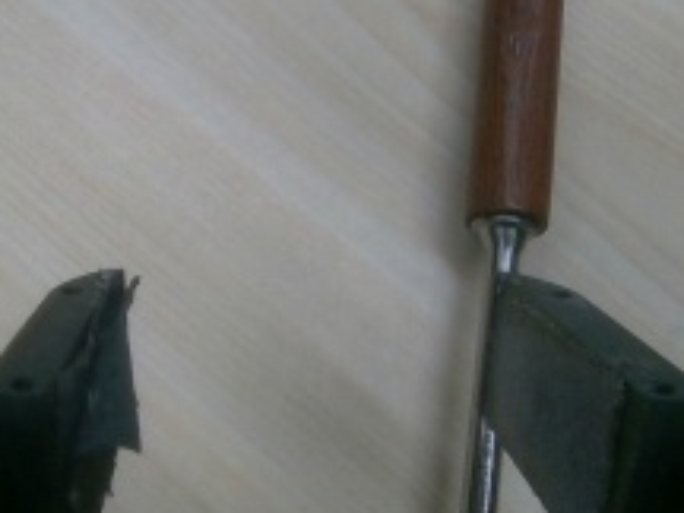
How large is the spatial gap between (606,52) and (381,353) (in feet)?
0.309

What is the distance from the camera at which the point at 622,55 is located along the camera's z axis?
0.181 metres

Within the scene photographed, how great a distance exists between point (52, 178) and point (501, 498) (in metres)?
0.125

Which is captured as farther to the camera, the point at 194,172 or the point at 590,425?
the point at 194,172

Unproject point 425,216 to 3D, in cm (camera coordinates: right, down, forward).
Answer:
(1.9, -0.9, 16.5)

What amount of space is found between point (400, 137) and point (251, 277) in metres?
0.049

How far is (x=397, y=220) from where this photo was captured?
0.164 metres

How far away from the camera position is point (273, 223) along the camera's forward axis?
161 millimetres

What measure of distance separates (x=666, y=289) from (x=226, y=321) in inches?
3.93

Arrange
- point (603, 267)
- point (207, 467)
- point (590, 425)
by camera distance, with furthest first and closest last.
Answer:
point (603, 267) → point (207, 467) → point (590, 425)

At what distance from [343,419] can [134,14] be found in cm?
11.2

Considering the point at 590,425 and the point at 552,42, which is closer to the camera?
the point at 590,425

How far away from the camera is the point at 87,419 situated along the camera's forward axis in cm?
7.4

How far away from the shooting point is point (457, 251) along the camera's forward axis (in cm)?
16.4

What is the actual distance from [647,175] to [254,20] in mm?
101

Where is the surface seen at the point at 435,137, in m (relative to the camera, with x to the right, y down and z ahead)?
(0.022, -0.028, 0.170)

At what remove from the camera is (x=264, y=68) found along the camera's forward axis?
17.0cm

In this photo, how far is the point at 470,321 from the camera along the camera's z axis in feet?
0.526

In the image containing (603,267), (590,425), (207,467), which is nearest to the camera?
(590,425)

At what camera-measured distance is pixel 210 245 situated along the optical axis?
6.20 inches

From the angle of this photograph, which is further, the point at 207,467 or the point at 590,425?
the point at 207,467

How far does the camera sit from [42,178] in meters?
0.157

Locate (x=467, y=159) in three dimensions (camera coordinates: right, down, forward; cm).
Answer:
(2.9, -2.3, 17.0)
